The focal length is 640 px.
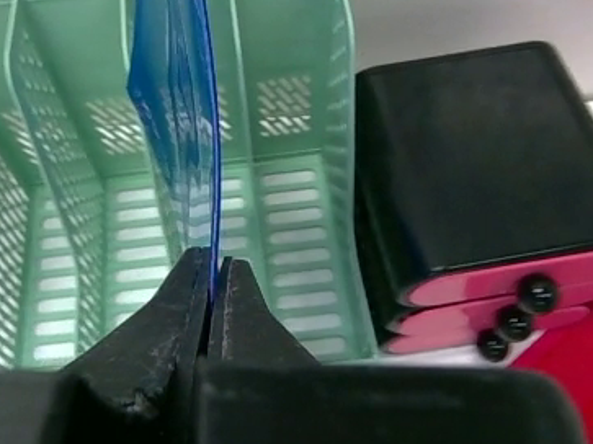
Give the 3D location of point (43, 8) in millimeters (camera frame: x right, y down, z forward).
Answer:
(-195, -165, 473)

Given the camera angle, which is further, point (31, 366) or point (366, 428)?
point (31, 366)

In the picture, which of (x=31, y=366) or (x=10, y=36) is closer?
(x=10, y=36)

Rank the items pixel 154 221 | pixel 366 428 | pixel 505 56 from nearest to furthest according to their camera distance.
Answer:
1. pixel 366 428
2. pixel 505 56
3. pixel 154 221

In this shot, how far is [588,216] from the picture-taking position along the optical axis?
18.53 inches

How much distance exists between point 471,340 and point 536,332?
0.07m

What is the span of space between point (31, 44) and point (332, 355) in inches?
14.68

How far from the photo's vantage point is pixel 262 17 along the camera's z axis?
50.9 centimetres

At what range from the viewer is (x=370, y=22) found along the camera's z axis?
2.064ft

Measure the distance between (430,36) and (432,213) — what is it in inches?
10.19

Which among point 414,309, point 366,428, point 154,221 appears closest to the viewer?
point 366,428

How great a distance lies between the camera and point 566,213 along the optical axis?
47.2 cm

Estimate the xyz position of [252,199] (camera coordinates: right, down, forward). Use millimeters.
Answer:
(-47, -24, 676)

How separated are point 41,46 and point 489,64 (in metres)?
0.37

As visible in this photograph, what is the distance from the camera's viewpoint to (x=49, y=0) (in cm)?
46.9

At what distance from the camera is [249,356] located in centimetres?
8.6

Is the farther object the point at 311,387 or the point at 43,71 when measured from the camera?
the point at 43,71

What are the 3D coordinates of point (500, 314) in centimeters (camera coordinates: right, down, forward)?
(16.1, 7.3, 52.5)

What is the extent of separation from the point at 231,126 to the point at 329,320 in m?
0.21

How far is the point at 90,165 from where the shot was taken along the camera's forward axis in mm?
630

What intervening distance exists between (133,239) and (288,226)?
0.534ft

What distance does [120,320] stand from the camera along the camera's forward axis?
0.62 metres

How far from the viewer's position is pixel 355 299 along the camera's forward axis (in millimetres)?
576
